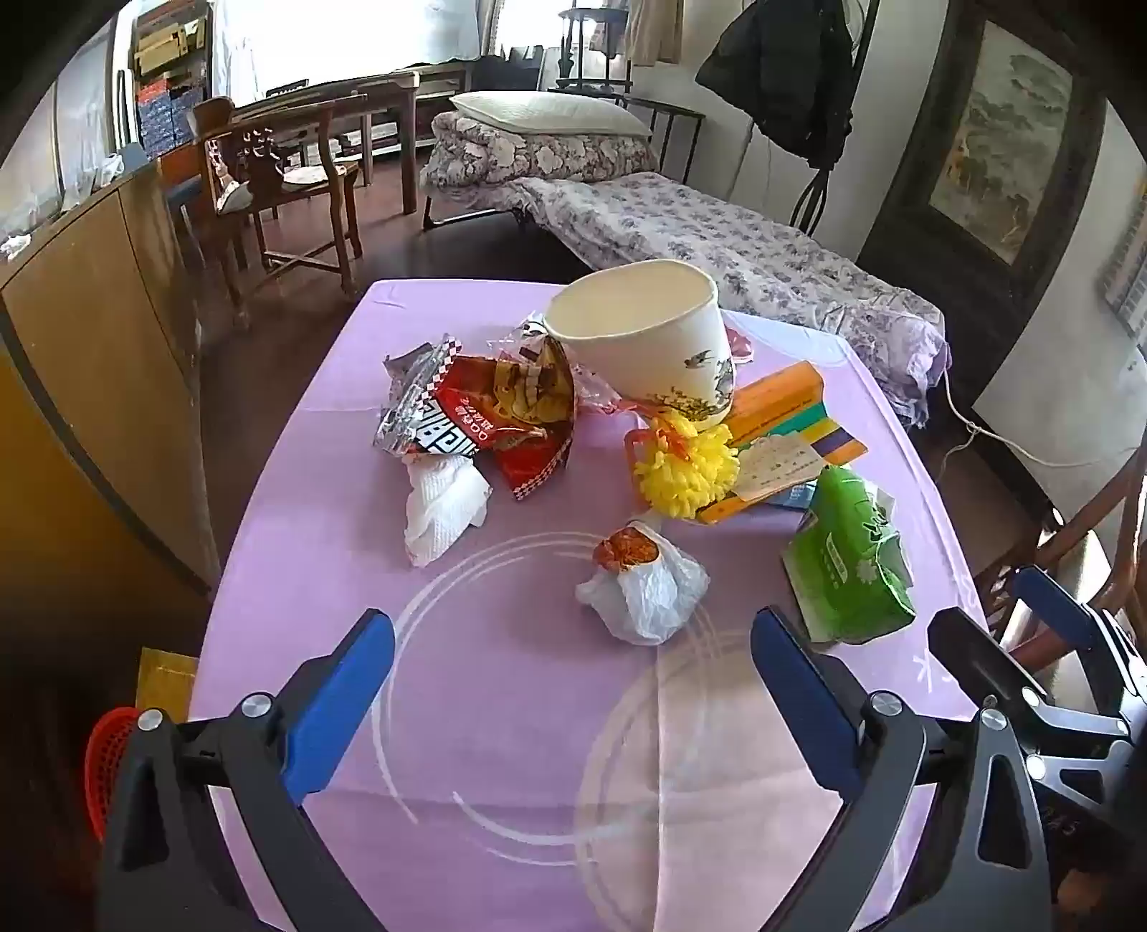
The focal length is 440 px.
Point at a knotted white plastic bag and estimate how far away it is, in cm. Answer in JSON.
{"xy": [645, 588], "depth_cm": 17.0}
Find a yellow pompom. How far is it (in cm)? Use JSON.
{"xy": [687, 466], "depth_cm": 18.5}
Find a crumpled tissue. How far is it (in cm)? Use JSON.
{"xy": [445, 508], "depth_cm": 19.0}
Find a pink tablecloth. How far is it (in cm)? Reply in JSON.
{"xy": [501, 717], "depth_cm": 15.8}
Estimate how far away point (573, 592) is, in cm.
19.5
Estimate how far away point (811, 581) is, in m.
0.194
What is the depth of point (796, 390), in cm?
21.5
